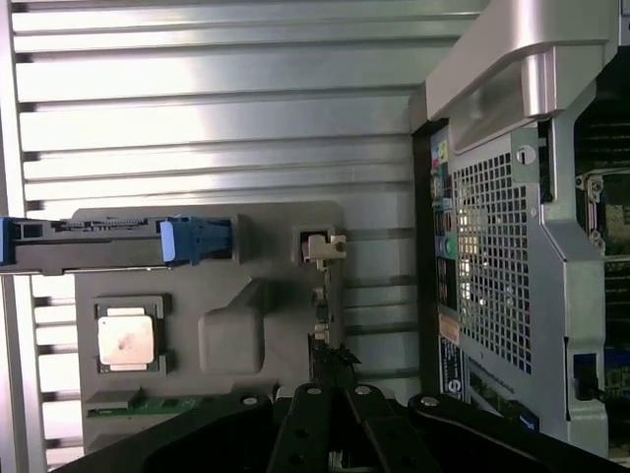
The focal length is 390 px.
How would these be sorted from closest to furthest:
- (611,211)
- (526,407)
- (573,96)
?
(573,96), (526,407), (611,211)

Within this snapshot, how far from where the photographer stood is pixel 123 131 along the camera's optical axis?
1.045 feet

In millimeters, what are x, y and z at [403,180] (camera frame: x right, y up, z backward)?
(74, 50, -325)

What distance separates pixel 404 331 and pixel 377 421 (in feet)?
0.820

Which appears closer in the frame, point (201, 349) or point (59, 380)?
point (201, 349)

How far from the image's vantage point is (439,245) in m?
0.299

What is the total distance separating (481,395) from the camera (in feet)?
0.922

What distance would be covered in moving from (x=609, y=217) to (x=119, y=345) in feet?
1.322

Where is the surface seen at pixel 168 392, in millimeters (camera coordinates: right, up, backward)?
(-120, -125, -317)

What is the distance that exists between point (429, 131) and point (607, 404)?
267 mm

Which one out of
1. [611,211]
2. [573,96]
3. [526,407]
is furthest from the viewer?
[611,211]

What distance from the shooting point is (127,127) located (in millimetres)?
318

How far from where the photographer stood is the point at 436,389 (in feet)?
1.028

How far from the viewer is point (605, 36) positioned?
0.511ft

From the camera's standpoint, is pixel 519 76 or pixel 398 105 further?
pixel 398 105

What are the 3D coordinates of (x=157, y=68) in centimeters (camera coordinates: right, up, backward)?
(-12.9, 14.2, -31.7)

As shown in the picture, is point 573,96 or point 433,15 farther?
point 433,15

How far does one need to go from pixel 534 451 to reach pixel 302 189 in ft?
0.871

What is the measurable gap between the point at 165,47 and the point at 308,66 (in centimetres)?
11.8

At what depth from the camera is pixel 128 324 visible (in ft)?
0.981

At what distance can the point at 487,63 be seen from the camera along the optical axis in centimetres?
18.1

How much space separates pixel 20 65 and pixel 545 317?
416 mm

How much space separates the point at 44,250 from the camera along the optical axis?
16.4 cm
